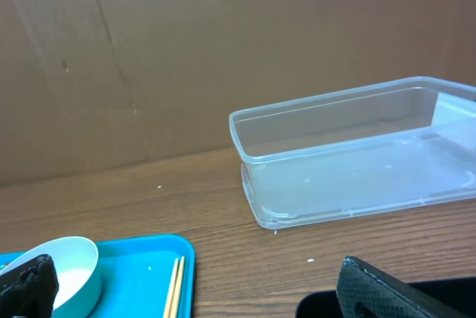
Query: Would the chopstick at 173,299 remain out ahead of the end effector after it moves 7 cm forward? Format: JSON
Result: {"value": true}
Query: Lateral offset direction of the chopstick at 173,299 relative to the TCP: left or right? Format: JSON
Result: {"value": "left"}
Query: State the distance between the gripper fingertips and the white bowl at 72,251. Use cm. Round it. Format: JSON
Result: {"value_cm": 32}
